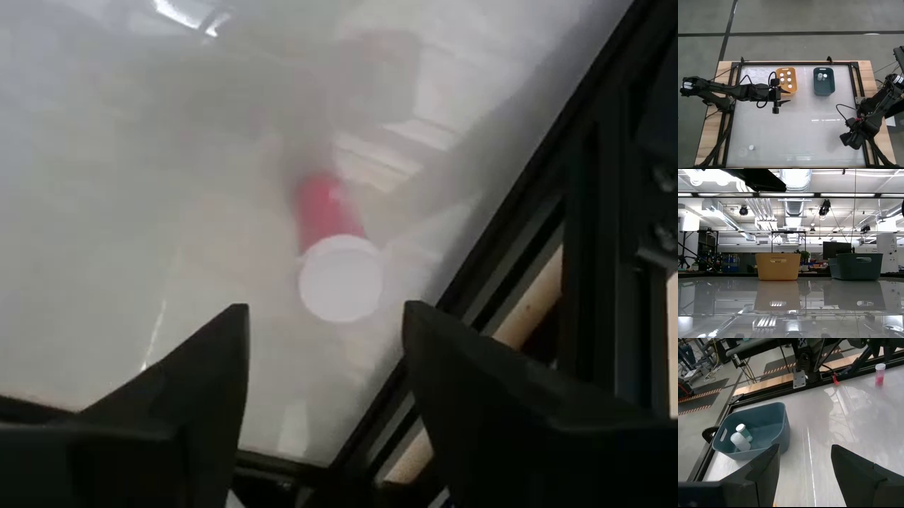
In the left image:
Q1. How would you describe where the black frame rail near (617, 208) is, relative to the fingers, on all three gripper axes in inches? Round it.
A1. right by 3 inches, up by 1 inch, forward by 1 inch

